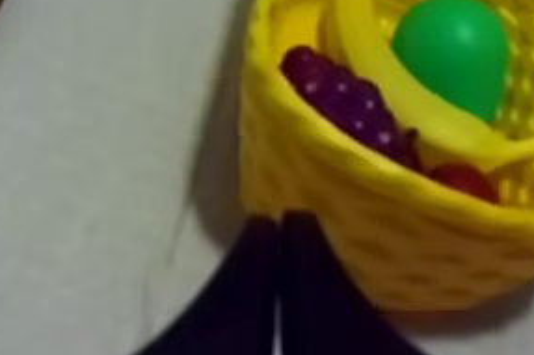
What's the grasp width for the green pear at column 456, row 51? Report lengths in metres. roughly 0.064 metres
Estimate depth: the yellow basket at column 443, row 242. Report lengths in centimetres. roughly 23.8 centimetres
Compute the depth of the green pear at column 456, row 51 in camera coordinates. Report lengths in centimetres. roughly 36.5 centimetres
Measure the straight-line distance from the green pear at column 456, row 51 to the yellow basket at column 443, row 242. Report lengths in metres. roughly 0.147 metres
